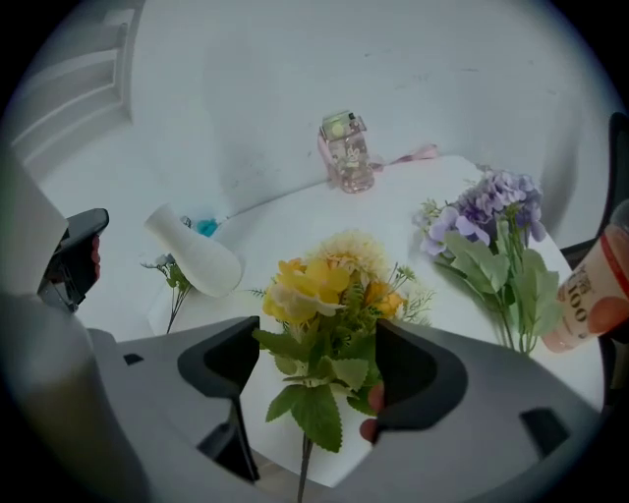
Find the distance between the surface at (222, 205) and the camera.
26.0 inches.

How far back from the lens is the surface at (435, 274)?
5.6 inches.

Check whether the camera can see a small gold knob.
No.

